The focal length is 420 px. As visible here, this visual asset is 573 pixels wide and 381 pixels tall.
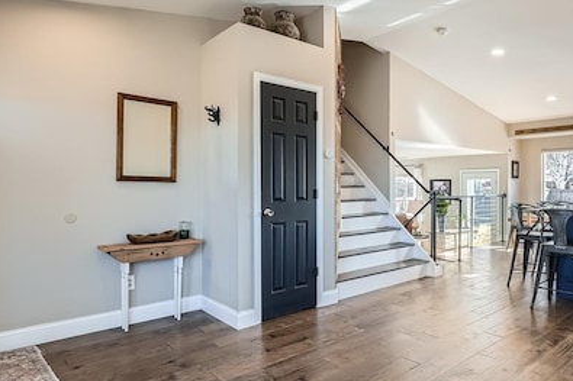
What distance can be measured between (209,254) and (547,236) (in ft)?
12.3

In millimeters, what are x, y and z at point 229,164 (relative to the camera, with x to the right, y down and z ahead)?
(-476, -231, 3787)

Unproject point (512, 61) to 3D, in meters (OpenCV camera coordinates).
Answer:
(3.33, -1.90, 5.70)

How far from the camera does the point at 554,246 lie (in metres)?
3.78

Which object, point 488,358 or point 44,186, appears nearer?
point 488,358

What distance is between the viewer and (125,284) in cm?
373

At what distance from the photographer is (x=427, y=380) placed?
2530 mm

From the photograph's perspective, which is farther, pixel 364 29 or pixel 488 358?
pixel 364 29

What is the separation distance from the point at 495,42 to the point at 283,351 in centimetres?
475

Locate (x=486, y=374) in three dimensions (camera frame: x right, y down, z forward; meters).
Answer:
(1.31, 1.20, 2.54)

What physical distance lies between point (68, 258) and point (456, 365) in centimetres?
310

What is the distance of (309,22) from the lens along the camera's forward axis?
438 centimetres

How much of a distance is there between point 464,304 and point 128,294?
3.19 meters

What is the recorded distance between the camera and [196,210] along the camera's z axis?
4217 millimetres

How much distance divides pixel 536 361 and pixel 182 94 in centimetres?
372

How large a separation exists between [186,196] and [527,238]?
12.8 ft

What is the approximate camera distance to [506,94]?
6.91 metres

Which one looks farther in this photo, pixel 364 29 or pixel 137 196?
pixel 364 29

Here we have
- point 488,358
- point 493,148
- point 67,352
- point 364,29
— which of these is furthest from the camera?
point 493,148

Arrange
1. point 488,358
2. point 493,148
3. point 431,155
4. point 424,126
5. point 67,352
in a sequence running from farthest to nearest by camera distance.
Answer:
point 431,155 > point 493,148 > point 424,126 > point 67,352 > point 488,358

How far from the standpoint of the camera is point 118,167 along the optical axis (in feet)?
12.5

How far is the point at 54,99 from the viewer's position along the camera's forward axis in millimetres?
3558

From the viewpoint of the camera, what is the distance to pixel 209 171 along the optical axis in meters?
4.10
